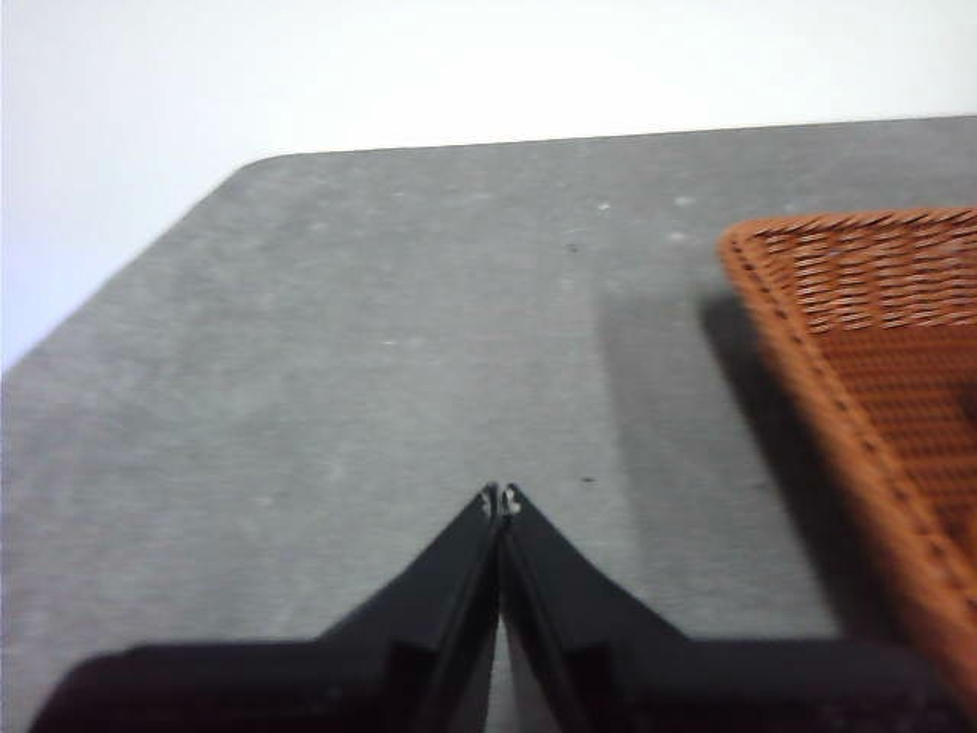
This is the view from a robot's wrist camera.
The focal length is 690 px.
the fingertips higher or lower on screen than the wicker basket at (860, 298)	Lower.
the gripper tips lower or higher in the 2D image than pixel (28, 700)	Higher.
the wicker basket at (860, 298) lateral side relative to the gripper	Right.
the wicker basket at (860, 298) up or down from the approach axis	Down.
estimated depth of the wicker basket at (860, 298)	37.1cm.
